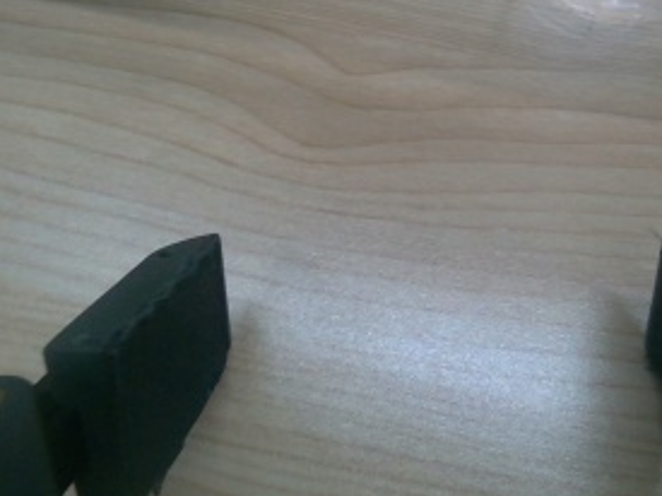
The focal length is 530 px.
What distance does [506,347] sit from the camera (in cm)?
10.0

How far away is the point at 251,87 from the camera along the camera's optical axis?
137 millimetres

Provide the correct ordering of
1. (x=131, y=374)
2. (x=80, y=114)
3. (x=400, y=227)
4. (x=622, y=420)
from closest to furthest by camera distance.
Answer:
(x=131, y=374) → (x=622, y=420) → (x=400, y=227) → (x=80, y=114)

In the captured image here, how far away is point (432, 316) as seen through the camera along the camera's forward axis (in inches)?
4.11

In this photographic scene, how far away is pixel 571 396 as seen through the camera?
0.309 ft

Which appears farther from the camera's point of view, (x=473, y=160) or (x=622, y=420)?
(x=473, y=160)

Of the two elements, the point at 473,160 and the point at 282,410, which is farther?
the point at 473,160

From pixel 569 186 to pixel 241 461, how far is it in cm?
8.9

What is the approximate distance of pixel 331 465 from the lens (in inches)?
3.71

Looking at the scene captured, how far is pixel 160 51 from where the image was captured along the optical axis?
0.478 ft

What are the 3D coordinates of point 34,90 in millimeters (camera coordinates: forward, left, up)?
(143, 76, 41)

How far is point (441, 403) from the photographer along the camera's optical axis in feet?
0.32

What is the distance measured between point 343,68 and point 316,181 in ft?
0.12

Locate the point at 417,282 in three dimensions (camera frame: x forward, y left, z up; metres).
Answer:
(0.108, -0.018, -0.007)

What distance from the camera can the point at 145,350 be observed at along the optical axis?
68 mm

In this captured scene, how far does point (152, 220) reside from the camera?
12.1 cm

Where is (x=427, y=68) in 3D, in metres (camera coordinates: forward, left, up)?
(0.134, -0.025, 0.047)

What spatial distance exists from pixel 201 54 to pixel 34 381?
88 millimetres

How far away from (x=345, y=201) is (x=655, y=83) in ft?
0.28

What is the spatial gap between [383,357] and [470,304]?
2.1cm

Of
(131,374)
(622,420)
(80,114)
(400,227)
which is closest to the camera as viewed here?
(131,374)

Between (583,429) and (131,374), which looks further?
(583,429)
